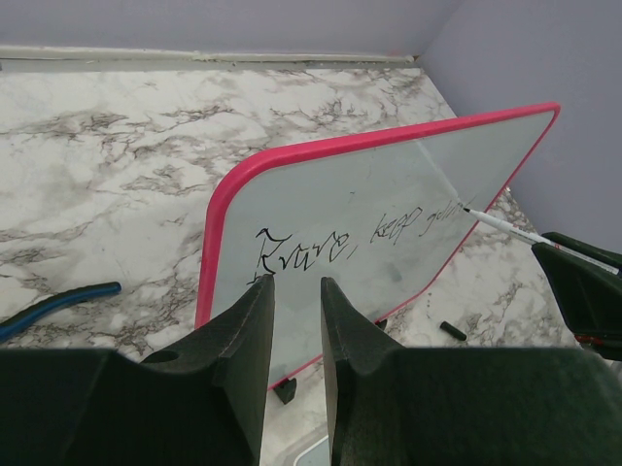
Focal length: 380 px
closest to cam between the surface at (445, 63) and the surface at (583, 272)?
the surface at (583, 272)

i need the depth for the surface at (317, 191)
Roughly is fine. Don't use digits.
seven inches

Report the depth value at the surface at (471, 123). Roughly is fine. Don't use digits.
nine inches

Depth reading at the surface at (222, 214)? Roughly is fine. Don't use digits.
six inches

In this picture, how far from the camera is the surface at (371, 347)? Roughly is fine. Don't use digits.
three inches

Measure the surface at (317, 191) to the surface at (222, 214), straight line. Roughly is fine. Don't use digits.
two inches

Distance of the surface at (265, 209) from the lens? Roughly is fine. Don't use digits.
six inches

